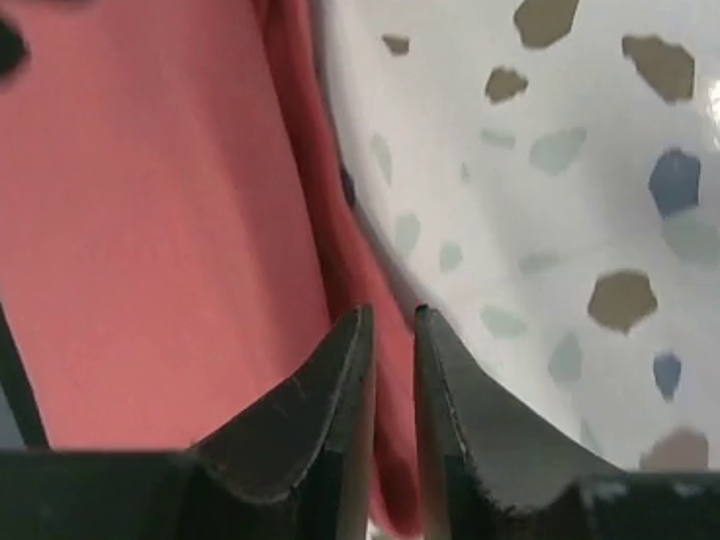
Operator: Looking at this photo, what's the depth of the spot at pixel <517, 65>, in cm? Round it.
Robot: 19 centimetres.
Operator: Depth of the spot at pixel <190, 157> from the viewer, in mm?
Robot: 234 millimetres.
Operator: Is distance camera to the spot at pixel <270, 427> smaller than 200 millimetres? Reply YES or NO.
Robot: YES.
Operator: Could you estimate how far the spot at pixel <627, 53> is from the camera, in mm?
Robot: 165 millimetres.
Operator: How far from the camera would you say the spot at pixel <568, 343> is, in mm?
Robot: 198 millimetres.
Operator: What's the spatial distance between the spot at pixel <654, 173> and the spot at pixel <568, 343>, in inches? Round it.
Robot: 2 inches.
